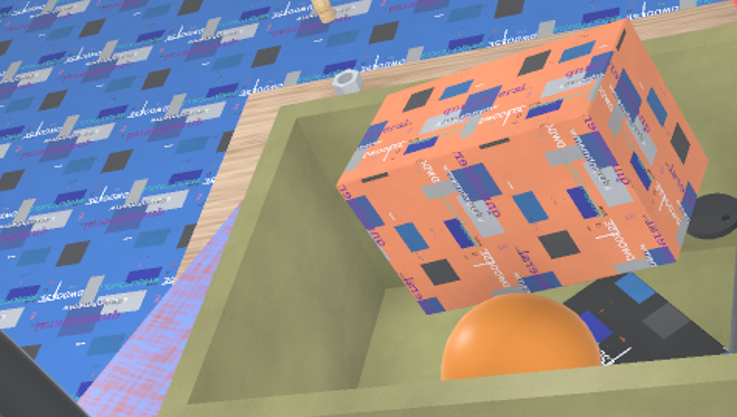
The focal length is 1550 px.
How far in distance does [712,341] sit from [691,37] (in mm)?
129

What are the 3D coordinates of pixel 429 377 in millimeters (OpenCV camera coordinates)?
(29, 81, 740)

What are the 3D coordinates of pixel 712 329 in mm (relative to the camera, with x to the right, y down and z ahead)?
(154, 54, 694)

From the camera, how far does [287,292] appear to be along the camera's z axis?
70.0 cm

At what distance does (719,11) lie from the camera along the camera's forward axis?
2.872 ft

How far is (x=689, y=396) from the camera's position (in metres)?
0.523

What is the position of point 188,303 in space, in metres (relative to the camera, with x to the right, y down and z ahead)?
(-0.100, 0.053, 0.860)

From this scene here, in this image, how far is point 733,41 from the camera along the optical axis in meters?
0.649

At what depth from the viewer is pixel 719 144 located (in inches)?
27.10

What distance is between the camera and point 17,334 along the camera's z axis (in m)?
2.403

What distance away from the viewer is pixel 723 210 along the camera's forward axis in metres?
0.669

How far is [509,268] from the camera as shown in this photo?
630 millimetres

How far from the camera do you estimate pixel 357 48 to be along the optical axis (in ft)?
8.686
